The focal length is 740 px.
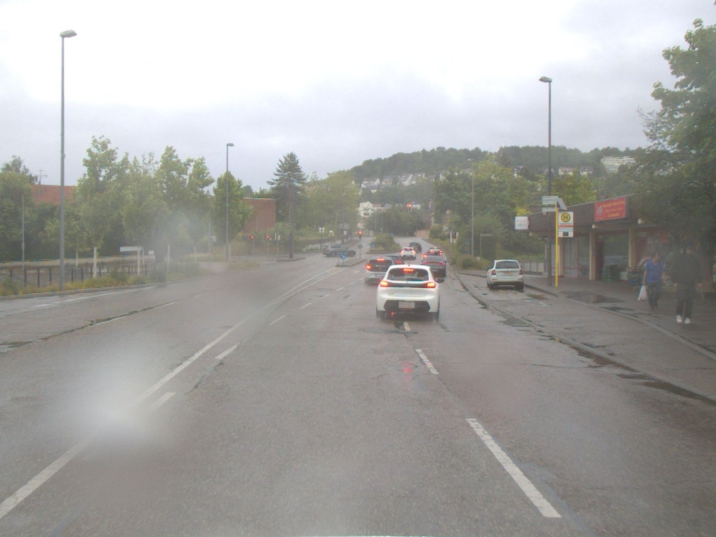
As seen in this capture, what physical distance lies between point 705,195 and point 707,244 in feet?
7.10

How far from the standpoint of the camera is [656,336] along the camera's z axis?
1551 cm

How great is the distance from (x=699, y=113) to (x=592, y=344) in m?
11.8

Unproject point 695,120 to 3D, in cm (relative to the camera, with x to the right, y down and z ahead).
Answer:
(993, -415, 2214)

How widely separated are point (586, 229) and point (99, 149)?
27448 millimetres

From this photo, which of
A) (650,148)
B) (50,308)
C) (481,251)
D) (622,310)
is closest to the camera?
(50,308)

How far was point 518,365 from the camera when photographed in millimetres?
11657

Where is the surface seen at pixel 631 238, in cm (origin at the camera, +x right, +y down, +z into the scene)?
(1416, -147, 3881)

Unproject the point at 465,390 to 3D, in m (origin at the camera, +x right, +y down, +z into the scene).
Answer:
(1.31, 1.42, 9.10)

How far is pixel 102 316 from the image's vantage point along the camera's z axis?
19.1 metres

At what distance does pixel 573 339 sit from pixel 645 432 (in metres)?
8.59

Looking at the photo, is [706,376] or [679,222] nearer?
[706,376]

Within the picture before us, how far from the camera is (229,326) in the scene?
16370mm

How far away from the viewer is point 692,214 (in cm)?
2693

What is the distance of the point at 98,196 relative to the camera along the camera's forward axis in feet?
107

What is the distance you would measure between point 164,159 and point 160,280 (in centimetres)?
951

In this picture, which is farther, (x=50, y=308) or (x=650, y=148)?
(x=650, y=148)

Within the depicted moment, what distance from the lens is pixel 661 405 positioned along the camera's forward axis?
28.1ft

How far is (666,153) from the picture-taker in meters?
29.8

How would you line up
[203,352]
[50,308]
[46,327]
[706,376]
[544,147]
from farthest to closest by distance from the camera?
[544,147], [50,308], [46,327], [203,352], [706,376]

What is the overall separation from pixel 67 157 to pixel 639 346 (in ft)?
77.3

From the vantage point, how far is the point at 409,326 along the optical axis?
17.5 meters
